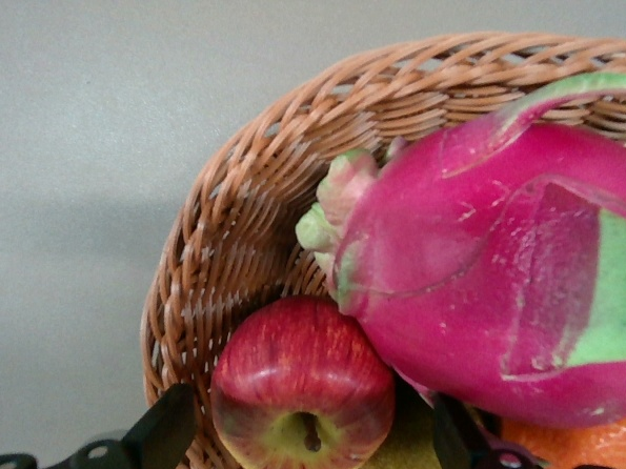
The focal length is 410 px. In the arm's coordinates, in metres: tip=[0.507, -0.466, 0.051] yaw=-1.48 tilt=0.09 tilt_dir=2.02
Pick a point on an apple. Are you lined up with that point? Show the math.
Apple: pixel (302, 390)
Where the gripper would land: (314, 410)
Gap right in the image ≈ -0.001 m
Gap up in the image ≈ 0.019 m
Image right, in the arm's axes = (cos(yaw), sin(yaw)) = (cos(-1.48), sin(-1.48)) = (0.091, -0.996)
Image up, in the arm's axes = (-sin(yaw), cos(yaw)) = (0.996, 0.091)
Move = gap right × image right + gap up × image up = -0.001 × (0.091, -0.996) + 0.019 × (0.996, 0.091) = (0.019, 0.003) m
Goal = tip + move = (0.507, -0.466) + (0.019, 0.003) = (0.526, -0.463) m
Distance to move = √(0.019² + 0.003²) = 0.019 m
Lined up (within 0.02 m)? 0.019 < 0.02, so yes
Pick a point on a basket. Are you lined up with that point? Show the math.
Basket: pixel (226, 242)
Where the gripper would land: (314, 410)
Gap right in the image ≈ -0.035 m
Gap up in the image ≈ 0.068 m
Image right, in the arm's axes = (cos(yaw), sin(yaw)) = (cos(-1.48), sin(-1.48)) = (0.091, -0.996)
Image up, in the arm's axes = (-sin(yaw), cos(yaw)) = (0.996, 0.091)
Move = gap right × image right + gap up × image up = -0.035 × (0.091, -0.996) + 0.068 × (0.996, 0.091) = (0.065, 0.041) m
Goal = tip + move = (0.507, -0.466) + (0.065, 0.041) = (0.572, -0.425) m
Distance to move = √(0.065² + 0.041²) = 0.077 m
Lined up (within 0.02 m)? 0.077 ≥ 0.02, so no
